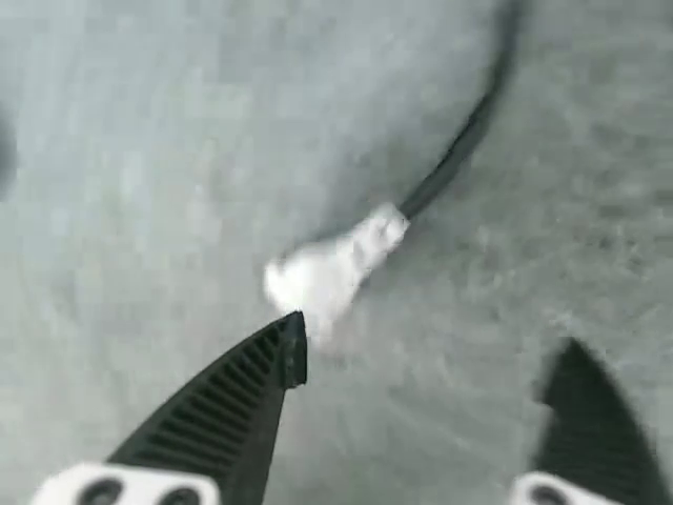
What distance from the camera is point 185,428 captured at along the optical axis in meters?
0.09

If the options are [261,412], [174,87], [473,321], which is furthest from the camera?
[473,321]

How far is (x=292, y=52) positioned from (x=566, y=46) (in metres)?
0.07

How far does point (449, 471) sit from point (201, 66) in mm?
146

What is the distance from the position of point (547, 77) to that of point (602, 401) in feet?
0.25

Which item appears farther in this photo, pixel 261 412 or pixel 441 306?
pixel 441 306

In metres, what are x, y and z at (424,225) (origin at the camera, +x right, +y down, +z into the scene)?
(0.022, -0.008, 0.131)

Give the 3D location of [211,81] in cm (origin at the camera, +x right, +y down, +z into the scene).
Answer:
(-3.4, -4.3, 11.9)

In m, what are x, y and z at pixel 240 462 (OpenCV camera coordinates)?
(-0.018, 0.036, 0.082)

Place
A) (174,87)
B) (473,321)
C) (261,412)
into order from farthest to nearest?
(473,321), (174,87), (261,412)

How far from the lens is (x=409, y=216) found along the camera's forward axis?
0.428 feet

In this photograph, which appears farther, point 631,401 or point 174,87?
point 631,401

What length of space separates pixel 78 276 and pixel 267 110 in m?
0.07

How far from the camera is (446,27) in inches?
4.53

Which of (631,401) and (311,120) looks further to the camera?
(631,401)

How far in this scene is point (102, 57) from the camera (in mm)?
118

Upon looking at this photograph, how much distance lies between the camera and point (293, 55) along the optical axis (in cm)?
11.7

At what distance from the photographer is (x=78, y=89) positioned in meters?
0.12

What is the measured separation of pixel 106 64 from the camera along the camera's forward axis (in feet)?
0.39

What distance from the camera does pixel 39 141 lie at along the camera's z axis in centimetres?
12.4

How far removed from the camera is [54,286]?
138 millimetres

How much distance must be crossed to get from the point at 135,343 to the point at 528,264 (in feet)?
0.39

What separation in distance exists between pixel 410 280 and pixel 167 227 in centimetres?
7.0
